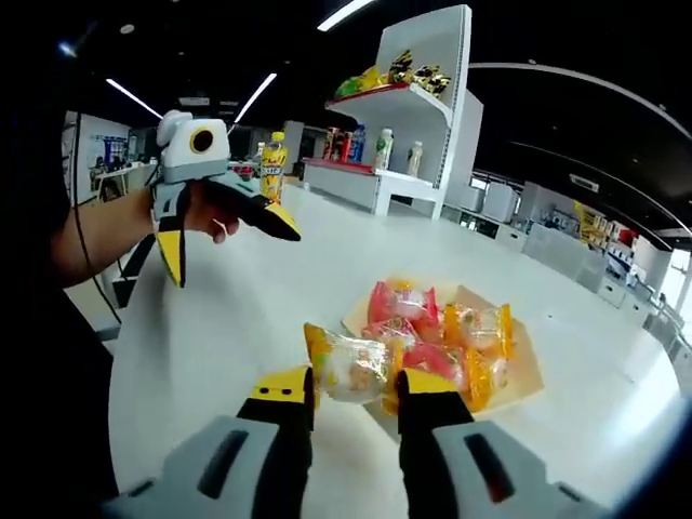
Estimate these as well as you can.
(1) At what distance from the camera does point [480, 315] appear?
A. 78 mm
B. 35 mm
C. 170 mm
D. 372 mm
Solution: C. 170 mm
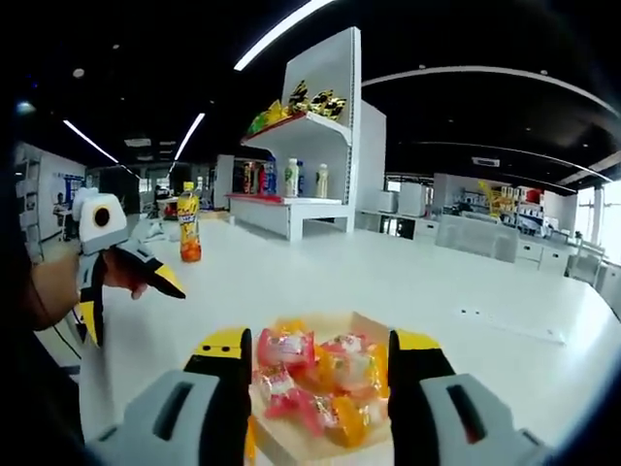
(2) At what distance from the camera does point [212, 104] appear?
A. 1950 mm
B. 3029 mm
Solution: B. 3029 mm
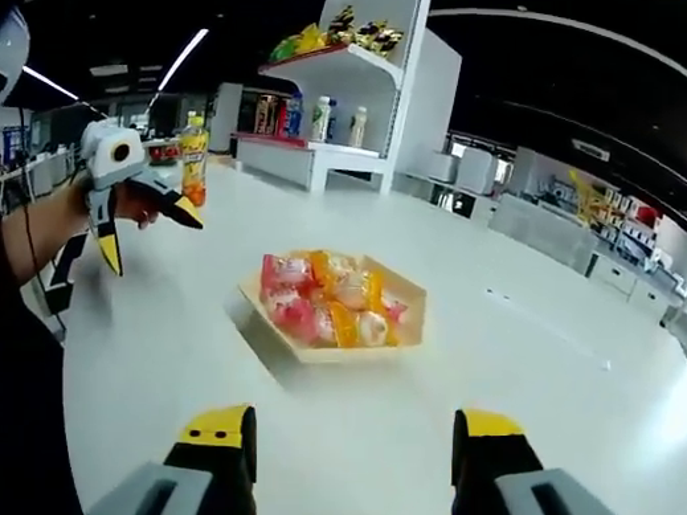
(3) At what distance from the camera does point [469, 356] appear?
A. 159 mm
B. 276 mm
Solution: B. 276 mm
